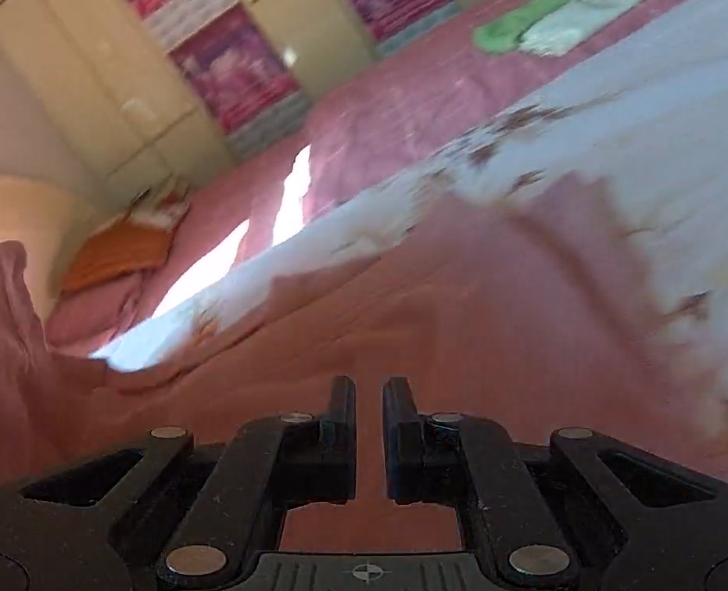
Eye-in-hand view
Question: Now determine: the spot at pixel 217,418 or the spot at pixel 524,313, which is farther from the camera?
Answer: I think the spot at pixel 217,418.

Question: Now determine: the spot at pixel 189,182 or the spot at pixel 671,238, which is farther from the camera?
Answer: I think the spot at pixel 189,182.

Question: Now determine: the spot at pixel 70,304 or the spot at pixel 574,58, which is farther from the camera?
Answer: I think the spot at pixel 70,304.

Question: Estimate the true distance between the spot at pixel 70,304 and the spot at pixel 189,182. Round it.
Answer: ~97cm

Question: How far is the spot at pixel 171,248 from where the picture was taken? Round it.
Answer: 172cm from the camera.

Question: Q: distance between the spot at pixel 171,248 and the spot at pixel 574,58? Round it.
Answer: I get 127cm.

